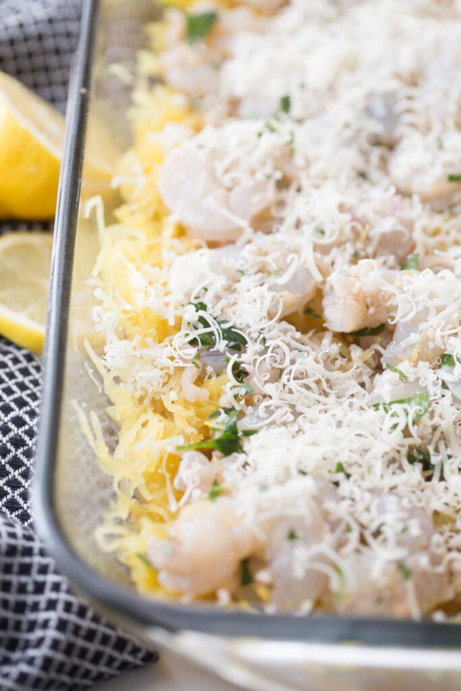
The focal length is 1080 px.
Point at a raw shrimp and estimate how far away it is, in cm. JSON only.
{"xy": [219, 183], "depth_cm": 34.2}
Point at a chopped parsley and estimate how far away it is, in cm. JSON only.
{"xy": [224, 438], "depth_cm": 28.4}
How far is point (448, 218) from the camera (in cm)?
34.9
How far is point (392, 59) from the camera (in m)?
0.387
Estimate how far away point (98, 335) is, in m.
0.301
